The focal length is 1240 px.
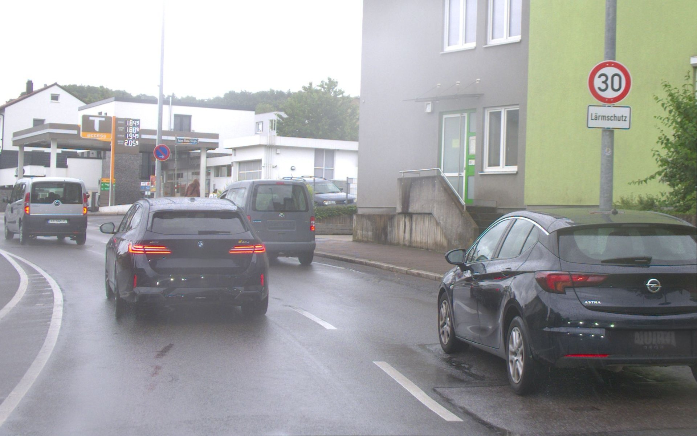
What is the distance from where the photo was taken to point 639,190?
24.0 metres

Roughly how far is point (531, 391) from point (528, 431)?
1.91 feet

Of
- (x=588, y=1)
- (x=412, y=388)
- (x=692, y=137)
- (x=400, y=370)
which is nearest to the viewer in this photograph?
(x=412, y=388)

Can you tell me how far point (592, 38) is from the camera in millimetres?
25157

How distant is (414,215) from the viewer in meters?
32.8

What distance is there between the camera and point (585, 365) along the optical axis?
28.9ft

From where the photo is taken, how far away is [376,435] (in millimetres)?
8247

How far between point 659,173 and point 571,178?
232 cm

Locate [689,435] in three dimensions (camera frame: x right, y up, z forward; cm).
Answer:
(239, -153, 864)

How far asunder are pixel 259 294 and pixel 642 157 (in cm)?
1171

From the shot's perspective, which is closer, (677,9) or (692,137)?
(692,137)

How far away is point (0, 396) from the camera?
9.74 meters

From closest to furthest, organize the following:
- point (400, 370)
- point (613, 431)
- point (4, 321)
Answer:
1. point (613, 431)
2. point (400, 370)
3. point (4, 321)

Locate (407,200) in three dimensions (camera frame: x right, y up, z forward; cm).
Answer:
(170, 38, 3464)

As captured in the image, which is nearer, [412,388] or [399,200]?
[412,388]

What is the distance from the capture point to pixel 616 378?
8734 millimetres

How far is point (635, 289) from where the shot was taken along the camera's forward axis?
8.89 m

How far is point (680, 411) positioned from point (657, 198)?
15385mm

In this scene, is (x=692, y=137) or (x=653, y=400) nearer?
(x=653, y=400)

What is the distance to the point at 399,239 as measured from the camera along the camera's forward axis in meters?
33.6

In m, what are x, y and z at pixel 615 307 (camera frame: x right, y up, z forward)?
(1.92, -0.66, 8.84)

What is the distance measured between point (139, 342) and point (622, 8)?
14.2 meters

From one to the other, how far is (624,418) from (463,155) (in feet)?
79.4
